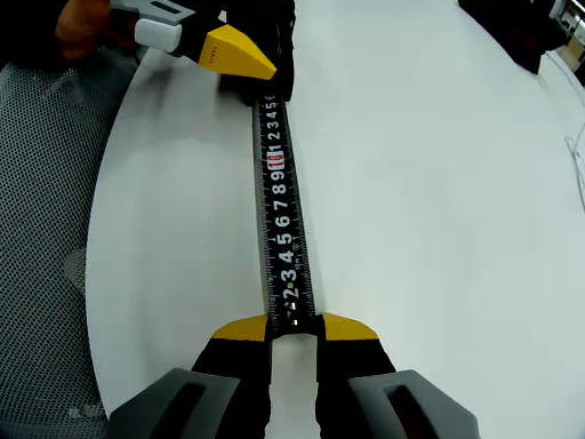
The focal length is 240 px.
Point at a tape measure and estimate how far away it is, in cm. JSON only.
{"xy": [290, 306], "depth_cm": 10.7}
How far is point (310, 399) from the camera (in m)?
0.105
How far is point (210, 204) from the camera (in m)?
0.155
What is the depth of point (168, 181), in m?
0.163
